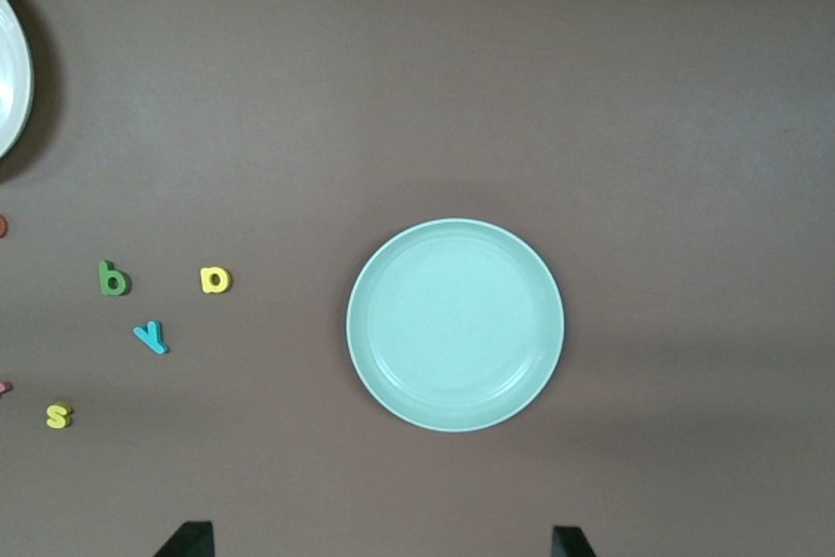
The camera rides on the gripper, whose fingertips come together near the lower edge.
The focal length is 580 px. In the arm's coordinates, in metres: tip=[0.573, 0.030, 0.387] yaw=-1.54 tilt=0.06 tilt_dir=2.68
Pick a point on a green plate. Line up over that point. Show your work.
Green plate: at (456, 308)
Where the gripper would land: (422, 323)
Gap right in the picture ≈ 0.032 m
Gap up in the picture ≈ 0.013 m
Picture right, in the arm's axes = (cos(yaw), sin(yaw)) = (cos(-1.54), sin(-1.54)) = (0.031, -1.000)
Picture up, in the arm's axes = (-sin(yaw), cos(yaw)) = (1.000, 0.031)
Move = gap right · picture right + gap up · picture up = 0.032 · (0.031, -1.000) + 0.013 · (1.000, 0.031) = (0.014, -0.032) m
Target = tip + move = (0.573, 0.030) + (0.014, -0.032) = (0.587, -0.002) m
Length of the move = √(0.014² + (-0.032)²) = 0.035 m
Lined up already (within 0.02 m)? 0.035 ≥ 0.02, so no
